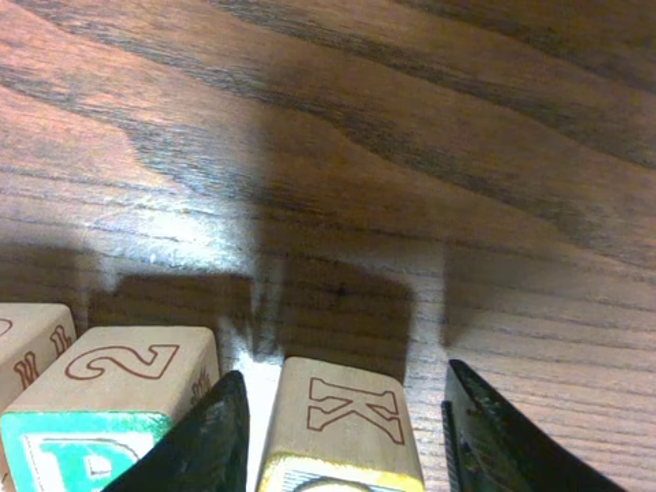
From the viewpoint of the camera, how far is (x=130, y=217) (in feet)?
0.314

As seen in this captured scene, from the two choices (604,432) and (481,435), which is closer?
(481,435)

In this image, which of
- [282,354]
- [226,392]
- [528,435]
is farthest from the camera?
[282,354]

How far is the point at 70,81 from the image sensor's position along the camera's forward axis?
0.087 meters

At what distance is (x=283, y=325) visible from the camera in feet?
0.339

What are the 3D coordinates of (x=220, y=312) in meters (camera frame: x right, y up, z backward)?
(-0.025, -0.015, -0.102)

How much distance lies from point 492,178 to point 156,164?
0.070 m

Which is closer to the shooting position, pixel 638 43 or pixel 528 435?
pixel 528 435

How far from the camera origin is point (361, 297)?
101 millimetres

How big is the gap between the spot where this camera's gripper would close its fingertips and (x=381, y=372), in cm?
1.7

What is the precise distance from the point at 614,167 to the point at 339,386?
74mm

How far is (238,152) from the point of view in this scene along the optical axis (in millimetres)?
91

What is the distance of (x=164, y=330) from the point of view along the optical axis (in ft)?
0.333

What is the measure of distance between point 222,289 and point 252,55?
5.0 centimetres

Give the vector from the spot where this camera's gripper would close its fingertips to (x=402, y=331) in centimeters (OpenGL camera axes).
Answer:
(1.6, 1.4, -0.9)

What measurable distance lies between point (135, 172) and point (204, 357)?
0.136 ft

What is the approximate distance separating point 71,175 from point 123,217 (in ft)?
0.044

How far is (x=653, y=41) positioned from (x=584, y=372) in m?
0.074

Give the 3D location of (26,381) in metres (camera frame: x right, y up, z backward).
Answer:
(-0.059, -0.027, -0.087)

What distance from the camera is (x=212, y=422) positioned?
2.88 inches

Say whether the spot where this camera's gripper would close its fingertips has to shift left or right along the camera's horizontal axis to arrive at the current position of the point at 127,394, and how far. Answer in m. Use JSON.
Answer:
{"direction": "left", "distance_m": 0.038}

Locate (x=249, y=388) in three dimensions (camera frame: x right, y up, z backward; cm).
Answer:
(-1.9, -3.5, -10.9)

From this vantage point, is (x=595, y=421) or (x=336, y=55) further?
(x=595, y=421)

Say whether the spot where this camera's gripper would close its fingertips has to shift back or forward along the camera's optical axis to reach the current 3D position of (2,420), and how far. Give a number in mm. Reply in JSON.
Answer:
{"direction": "back", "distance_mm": 19}

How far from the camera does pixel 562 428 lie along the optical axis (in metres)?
0.112

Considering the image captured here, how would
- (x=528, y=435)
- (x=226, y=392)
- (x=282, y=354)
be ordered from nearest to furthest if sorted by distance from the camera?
(x=528, y=435) < (x=226, y=392) < (x=282, y=354)

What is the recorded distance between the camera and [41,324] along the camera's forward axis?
0.307 feet
